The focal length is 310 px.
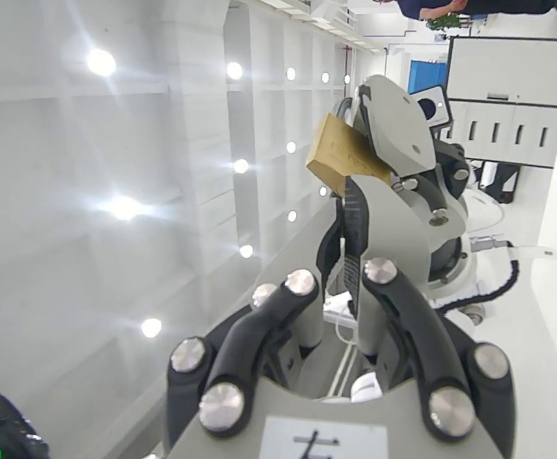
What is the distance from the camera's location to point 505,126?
1.55 meters

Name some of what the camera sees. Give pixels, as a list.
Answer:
- plain golden block (338, 155)

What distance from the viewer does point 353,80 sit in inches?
227.17

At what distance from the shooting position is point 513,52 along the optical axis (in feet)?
4.58

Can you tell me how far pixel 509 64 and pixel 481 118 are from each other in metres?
0.32

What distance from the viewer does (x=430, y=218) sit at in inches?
6.98

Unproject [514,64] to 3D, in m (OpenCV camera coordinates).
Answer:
(1.283, -0.893, 1.414)

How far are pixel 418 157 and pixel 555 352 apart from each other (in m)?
0.44

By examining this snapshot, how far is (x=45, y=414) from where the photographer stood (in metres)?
3.21

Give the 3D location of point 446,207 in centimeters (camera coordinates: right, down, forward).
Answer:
(10.0, -1.3, 17.1)

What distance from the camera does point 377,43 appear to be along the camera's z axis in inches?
199.08

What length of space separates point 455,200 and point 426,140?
50 mm

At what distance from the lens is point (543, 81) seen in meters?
1.38

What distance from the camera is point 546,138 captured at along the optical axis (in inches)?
57.68
